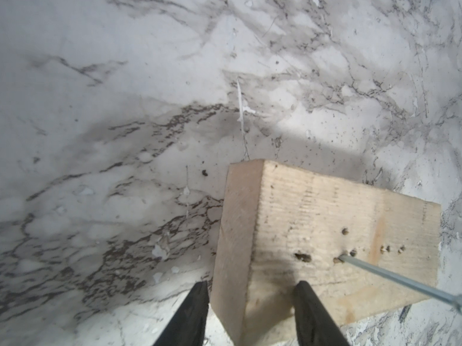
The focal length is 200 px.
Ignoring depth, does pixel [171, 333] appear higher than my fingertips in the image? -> No.
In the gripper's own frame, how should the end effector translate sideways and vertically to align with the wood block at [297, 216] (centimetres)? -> Right: 2.5 centimetres, up: 2.8 centimetres.
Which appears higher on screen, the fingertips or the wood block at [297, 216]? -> The wood block at [297, 216].
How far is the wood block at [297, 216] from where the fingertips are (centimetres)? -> About 4.1 centimetres.
